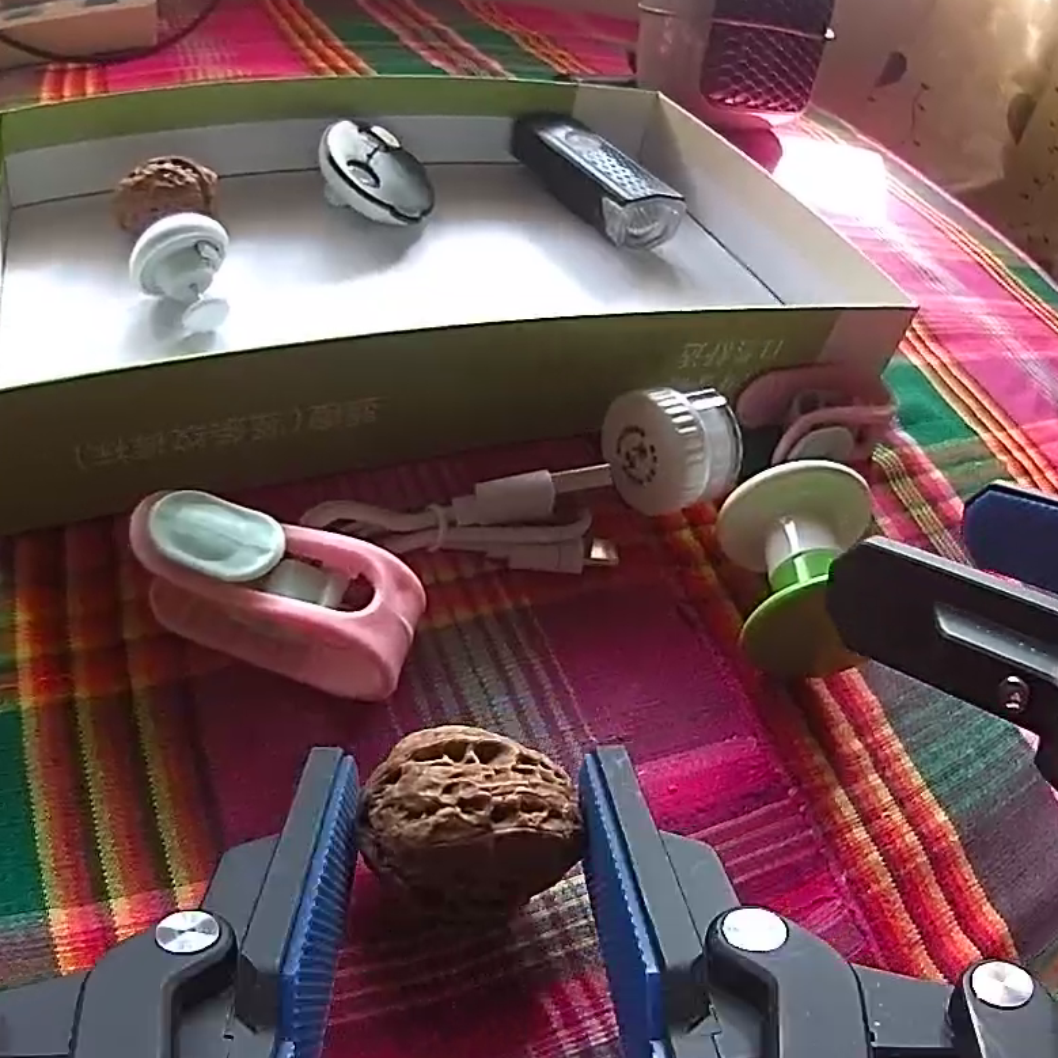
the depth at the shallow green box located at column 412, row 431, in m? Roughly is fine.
roughly 0.17 m

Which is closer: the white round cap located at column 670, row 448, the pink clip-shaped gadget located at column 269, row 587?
the pink clip-shaped gadget

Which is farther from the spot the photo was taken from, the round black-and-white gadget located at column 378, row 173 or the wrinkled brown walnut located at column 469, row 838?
the round black-and-white gadget

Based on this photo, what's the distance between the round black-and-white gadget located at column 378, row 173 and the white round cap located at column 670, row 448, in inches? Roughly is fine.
roughly 5 in

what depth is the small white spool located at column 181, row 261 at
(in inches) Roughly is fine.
roughly 7 in

